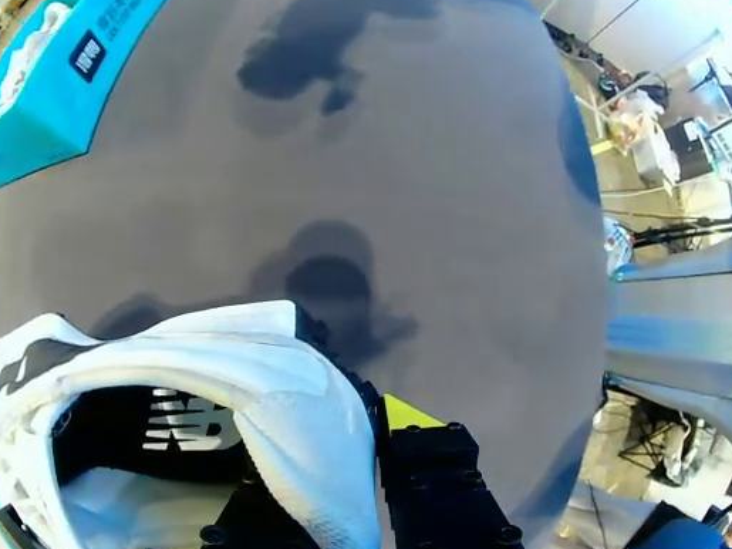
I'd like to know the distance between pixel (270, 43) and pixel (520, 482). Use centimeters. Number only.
58.4
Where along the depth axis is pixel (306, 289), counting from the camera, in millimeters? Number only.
242
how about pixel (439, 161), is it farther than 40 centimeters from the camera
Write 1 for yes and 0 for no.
0
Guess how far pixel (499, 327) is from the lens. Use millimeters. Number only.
263
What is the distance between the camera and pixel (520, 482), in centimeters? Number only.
25.6
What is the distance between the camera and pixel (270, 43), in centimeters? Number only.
25.4
